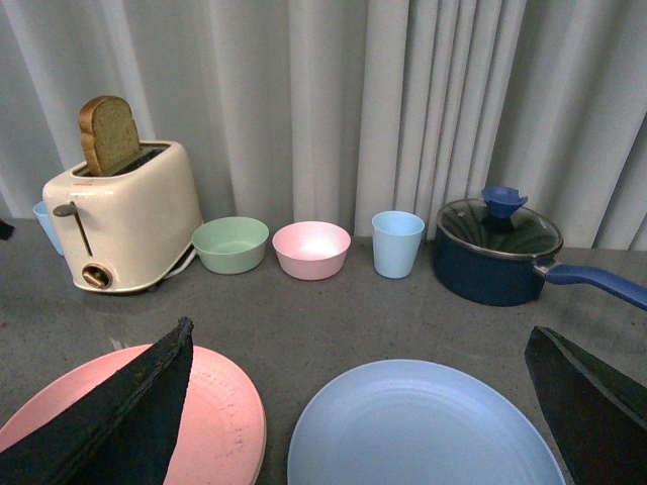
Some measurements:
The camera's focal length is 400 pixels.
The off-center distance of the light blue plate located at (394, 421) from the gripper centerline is 6 cm to the right.
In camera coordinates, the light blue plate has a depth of 38 cm.
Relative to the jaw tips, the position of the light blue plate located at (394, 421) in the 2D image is lower.
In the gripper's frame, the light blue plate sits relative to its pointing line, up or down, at 27 cm down.
